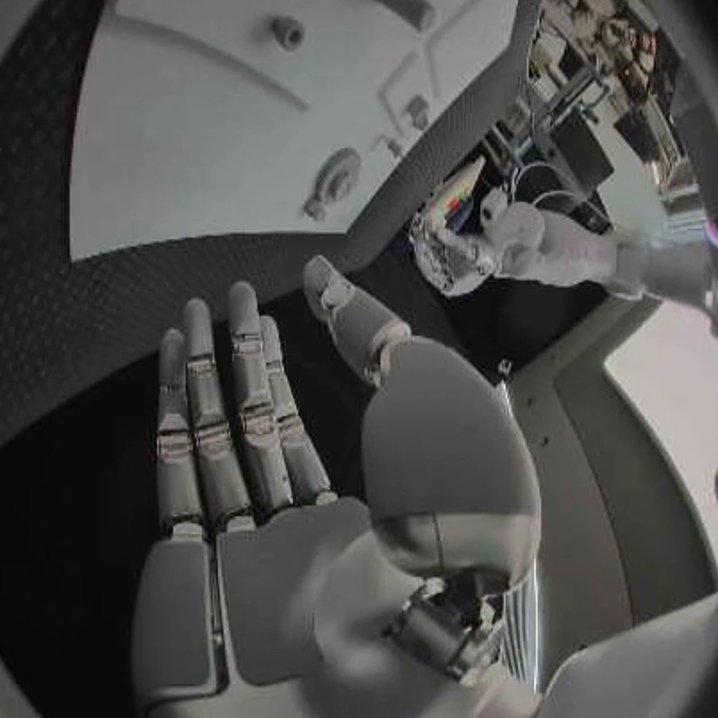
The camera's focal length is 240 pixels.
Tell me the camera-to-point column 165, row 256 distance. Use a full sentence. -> The range from the camera to point column 165, row 256 is 146 millimetres.
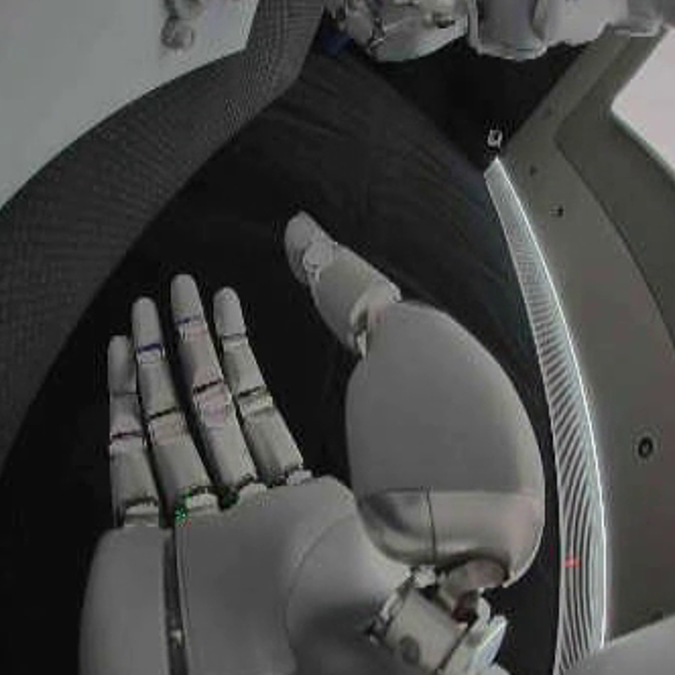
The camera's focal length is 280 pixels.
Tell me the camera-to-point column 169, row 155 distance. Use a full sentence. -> The range from the camera to point column 169, row 155 is 228 millimetres.
